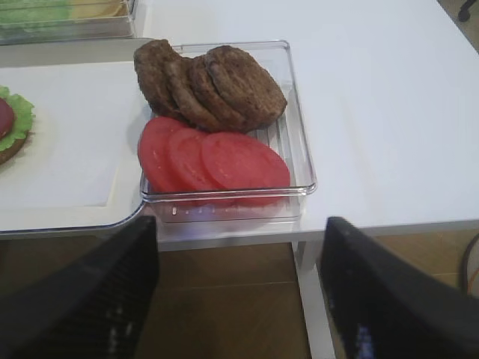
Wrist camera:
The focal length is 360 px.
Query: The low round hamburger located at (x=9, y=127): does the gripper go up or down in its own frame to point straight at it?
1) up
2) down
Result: 2
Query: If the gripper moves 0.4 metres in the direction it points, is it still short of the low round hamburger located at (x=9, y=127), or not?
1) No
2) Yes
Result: 1
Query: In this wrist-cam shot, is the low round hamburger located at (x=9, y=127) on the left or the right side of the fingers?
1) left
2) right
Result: 1
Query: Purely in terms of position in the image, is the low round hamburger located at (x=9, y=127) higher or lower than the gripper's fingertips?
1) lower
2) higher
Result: 2
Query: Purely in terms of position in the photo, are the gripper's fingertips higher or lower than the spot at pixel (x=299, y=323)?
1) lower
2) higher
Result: 2
